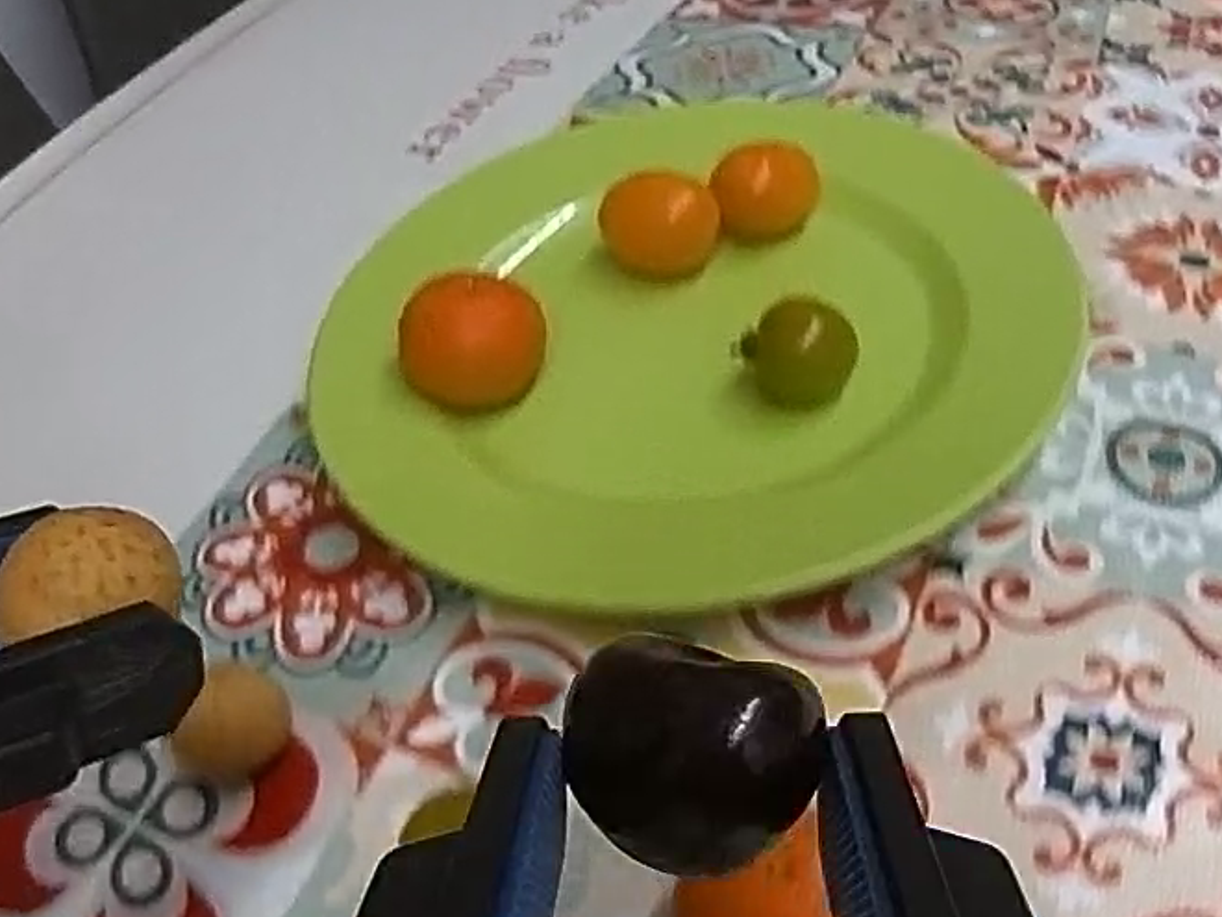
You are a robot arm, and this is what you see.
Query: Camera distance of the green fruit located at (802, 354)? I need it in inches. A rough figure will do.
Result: Its depth is about 11 in.
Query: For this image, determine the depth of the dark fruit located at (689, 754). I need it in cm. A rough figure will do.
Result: It's 11 cm away.
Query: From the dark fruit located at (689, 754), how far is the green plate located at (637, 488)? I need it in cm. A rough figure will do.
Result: Roughly 18 cm.
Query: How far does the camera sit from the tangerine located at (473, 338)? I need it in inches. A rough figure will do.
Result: I'd estimate 12 in.
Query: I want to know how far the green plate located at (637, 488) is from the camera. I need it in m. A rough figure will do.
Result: Somewhere near 0.29 m.
